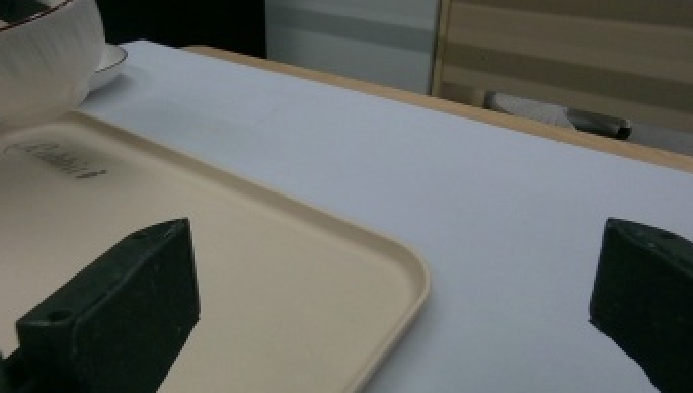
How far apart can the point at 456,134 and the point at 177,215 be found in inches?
9.56

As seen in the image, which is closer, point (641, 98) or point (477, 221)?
point (477, 221)

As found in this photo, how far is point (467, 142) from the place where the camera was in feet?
1.233

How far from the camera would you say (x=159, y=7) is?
1138mm

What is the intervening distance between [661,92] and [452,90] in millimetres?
582

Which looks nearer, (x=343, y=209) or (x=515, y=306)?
(x=515, y=306)

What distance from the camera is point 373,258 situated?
23.8cm

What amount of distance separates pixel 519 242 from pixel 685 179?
0.175m

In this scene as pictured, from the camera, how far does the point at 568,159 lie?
13.82 inches

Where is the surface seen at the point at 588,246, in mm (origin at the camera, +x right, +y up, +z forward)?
(142, -29, 254)

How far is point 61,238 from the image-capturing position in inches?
9.91

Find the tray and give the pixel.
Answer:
[262, 270]

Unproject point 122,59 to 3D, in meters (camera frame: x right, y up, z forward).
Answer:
(-0.231, 0.141, 0.461)

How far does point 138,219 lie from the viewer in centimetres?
26.8

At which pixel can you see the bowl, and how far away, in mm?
(15, 49), 247 mm

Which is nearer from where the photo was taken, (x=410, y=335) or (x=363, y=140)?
(x=410, y=335)

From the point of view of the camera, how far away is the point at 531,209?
28.6 centimetres

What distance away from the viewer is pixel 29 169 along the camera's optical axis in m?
0.320

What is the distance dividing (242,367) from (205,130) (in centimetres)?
25.9
